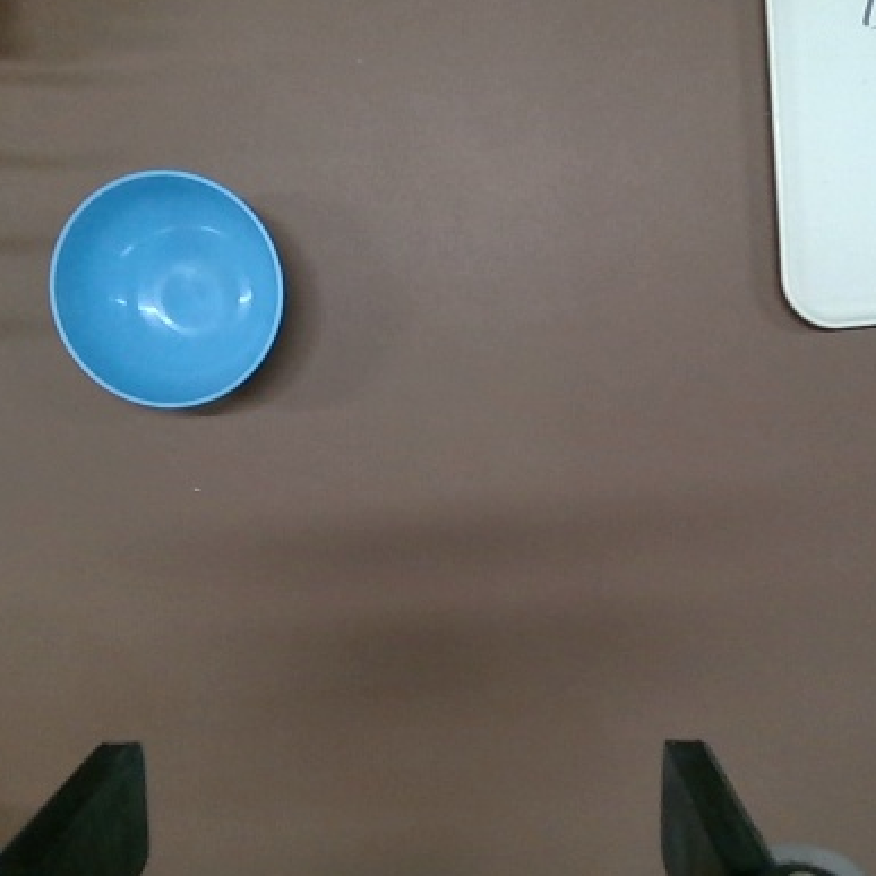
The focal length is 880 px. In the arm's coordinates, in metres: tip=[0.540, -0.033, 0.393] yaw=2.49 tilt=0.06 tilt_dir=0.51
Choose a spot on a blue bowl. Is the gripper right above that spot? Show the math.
Blue bowl: pixel (166, 284)
Going straight down, the gripper lands at: (461, 437)
Gap right in the image ~ -0.179 m
Gap up in the image ~ 0.100 m
Image right, in the arm's axes = (cos(yaw), sin(yaw)) = (cos(2.49), sin(2.49)) = (-0.795, 0.606)
Image up, in the arm's axes = (-sin(yaw), cos(yaw)) = (-0.606, -0.795)
Move = gap right * image right + gap up * image up = -0.179 * (-0.795, 0.606) + 0.100 * (-0.606, -0.795) = (0.082, -0.188) m
Target = tip + move = (0.540, -0.033) + (0.082, -0.188) = (0.622, -0.221) m
Length of the move = sqrt(0.082**2 + (-0.188)**2) = 0.205 m
Lined up (within 0.02 m)? 0.205 >= 0.02, so no
